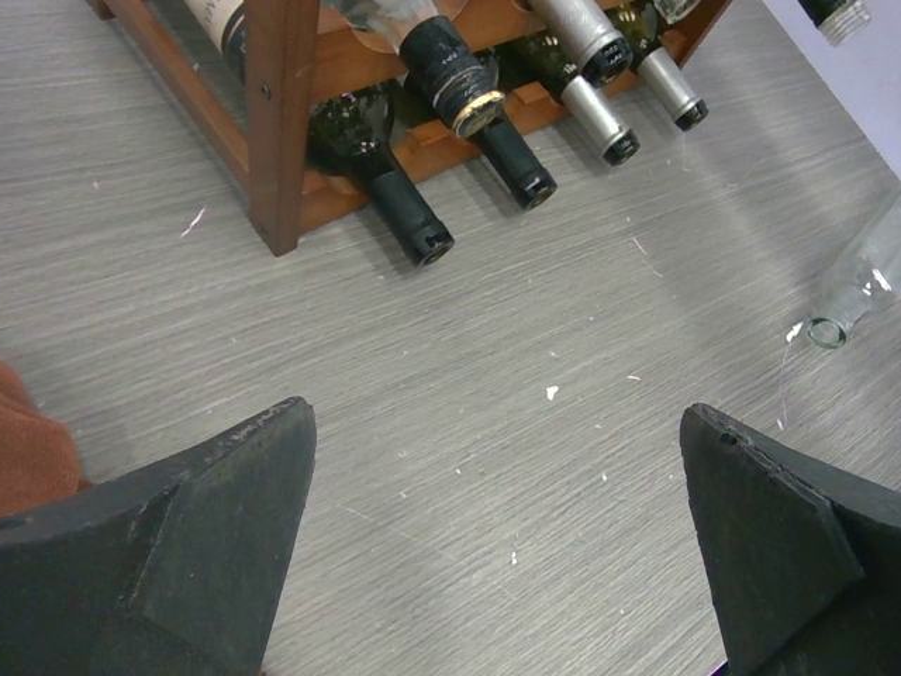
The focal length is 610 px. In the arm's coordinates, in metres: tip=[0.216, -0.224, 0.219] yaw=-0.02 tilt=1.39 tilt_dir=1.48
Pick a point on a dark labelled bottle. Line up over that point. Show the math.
Dark labelled bottle: at (534, 59)
Spot straight below the gripper: (367, 552)
Error right in the picture ≈ 0.076 m
Error up in the picture ≈ 0.351 m
Picture right, in the arm's axes = (cos(yaw), sin(yaw)) = (cos(-0.02), sin(-0.02)) = (1.000, -0.020)
Picture up, in the arm's axes = (-sin(yaw), cos(yaw)) = (0.020, 1.000)
Move = error right × picture right + error up × picture up = 0.076 × (1.000, -0.020) + 0.351 × (0.020, 1.000) = (0.083, 0.349) m
Target = tip + move = (0.216, -0.224) + (0.083, 0.349) = (0.299, 0.125) m
Distance to move = √(0.083² + 0.349²) = 0.359 m
Lined up already (within 0.02 m)? 0.359 ≥ 0.02, so no
